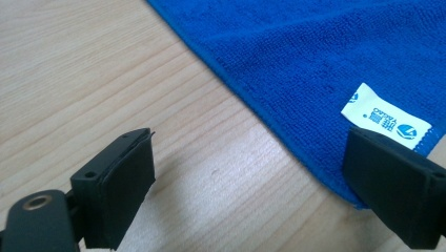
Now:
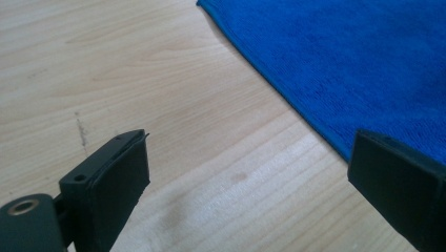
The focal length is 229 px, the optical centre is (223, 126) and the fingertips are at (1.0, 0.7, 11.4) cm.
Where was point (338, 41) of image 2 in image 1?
out of view
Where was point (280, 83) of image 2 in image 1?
[165, 9]
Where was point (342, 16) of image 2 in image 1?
out of view
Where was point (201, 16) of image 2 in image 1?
out of view
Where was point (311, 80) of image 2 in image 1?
[201, 2]
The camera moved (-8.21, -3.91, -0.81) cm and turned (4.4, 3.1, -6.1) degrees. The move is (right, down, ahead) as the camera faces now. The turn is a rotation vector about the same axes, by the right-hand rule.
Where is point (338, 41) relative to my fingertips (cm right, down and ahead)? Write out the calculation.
Same point in image 1: out of view, so can't triangulate
Depth: about 19.5 cm
Right of the camera = (x - centre x) * depth / focal length = (338 - 223) * 19.5 / 229 = 9.8 cm
Down from the camera = (y - centre y) * depth / focal length = (41 - 126) * 19.5 / 229 = -7.2 cm
From the fingertips = (right, down, depth) - fingertips = (9.8, -7.2, 19.5) - (1.0, 0.7, 11.4) = (8.8, -7.9, 8.1) cm
Would closing now pinch that exact spot? no
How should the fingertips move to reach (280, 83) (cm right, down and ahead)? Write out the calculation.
Same point in image 1: (165, 9)
Lens distortion: small
Without the rotation = (165, 9) rotated by (-4.4, -3.1, 6.1) degrees = (166, 23)
Shift in x = 166 - 280 = -114 px
Pixels from centre = 166 - 223 = -57 px
Depth = (focal length * move right - pixels from centre * move ahead) / shift = (229 * (-8.21) - (-57) * (-0.81)) / (-114) = (-1880.09 - 46.17) / (-114) = -1926.26 / (-114) = 16.9 cm
Right of the camera = (x - centre x) * depth / focal length = (280 - 223) * 16.9 / 229 = 4.2 cm
Down from the camera = (y - centre y) * depth / focal length = (83 - 126) * 16.9 / 229 = -3.2 cm
From the fingertips = (right, down, depth) - fingertips = (4.2, -3.2, 16.9) - (1.0, 0.7, 11.4) = (3.2, -3.9, 5.5) cm
Would closing now pinch that exact spot? no
